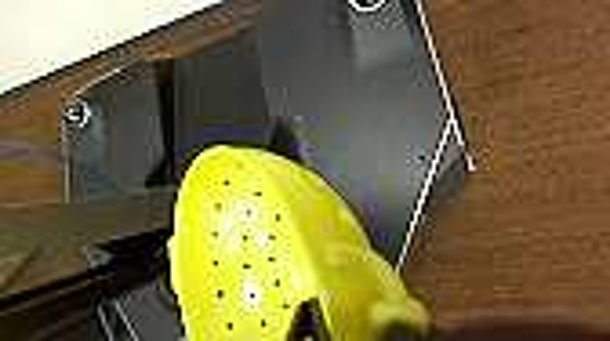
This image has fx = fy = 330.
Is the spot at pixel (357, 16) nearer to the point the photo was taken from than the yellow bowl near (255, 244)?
No
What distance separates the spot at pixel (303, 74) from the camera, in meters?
0.456 meters
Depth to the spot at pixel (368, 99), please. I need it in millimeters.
421 millimeters
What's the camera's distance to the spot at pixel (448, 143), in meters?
0.387 meters
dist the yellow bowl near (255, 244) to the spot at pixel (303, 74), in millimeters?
298 millimeters
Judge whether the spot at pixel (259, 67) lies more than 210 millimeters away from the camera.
Yes
